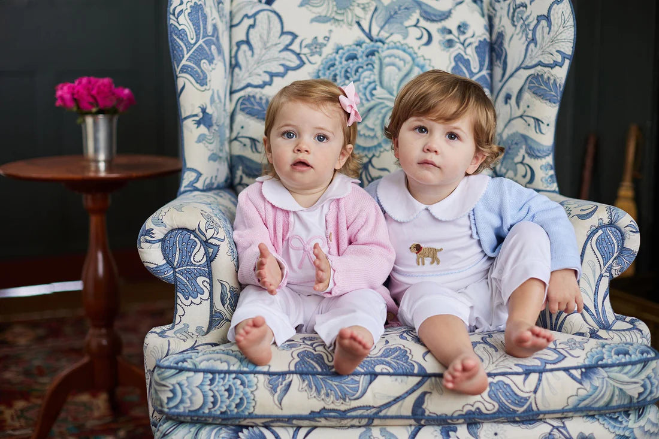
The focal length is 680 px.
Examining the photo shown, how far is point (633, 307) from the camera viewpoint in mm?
2537

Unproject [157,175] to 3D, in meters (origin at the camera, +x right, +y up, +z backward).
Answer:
(-0.50, 0.13, -2.00)

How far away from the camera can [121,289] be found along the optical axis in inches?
120

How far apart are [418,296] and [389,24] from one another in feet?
2.71

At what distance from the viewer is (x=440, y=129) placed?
142 centimetres

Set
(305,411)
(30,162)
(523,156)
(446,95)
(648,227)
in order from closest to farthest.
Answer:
(305,411) < (446,95) < (523,156) < (30,162) < (648,227)

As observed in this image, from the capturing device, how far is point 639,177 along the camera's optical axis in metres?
2.83

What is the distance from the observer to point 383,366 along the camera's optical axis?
3.90ft

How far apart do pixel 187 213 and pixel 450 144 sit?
0.56 meters

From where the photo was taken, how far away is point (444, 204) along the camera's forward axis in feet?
5.03

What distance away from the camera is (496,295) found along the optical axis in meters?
1.45

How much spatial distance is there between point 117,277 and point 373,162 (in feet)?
2.79

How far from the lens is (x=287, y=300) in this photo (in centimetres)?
143

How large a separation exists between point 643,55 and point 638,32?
10cm

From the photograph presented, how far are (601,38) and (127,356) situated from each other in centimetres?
232

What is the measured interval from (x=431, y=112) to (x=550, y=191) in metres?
0.51

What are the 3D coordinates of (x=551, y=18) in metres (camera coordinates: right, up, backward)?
(0.56, 0.51, -1.73)

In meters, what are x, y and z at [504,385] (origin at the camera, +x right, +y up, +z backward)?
(0.30, -0.29, -1.17)

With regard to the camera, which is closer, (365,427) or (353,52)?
(365,427)

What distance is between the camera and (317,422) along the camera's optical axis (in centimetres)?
118

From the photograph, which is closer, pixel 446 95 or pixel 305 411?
pixel 305 411

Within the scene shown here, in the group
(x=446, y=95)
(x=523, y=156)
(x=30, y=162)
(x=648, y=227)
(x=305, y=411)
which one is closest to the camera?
(x=305, y=411)

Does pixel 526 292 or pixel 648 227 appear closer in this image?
pixel 526 292
